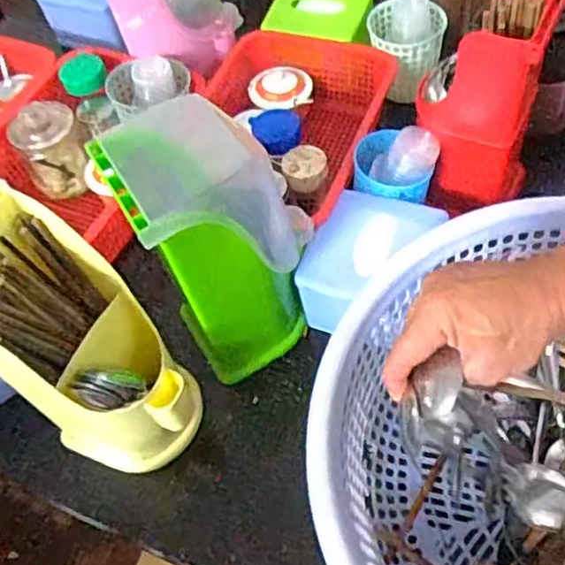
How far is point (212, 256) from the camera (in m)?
0.593
